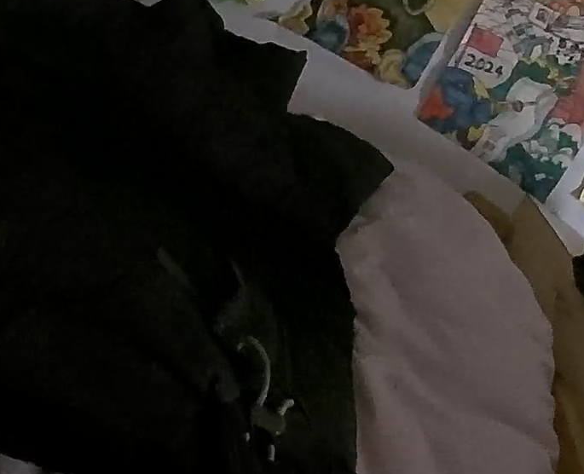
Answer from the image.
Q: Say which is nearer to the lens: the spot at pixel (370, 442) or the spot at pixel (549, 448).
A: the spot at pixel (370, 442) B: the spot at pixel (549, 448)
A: A
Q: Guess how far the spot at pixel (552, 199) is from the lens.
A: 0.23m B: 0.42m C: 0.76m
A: C
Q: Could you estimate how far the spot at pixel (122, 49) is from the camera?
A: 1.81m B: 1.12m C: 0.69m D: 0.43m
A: D
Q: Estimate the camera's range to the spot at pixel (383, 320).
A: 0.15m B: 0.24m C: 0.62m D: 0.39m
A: D
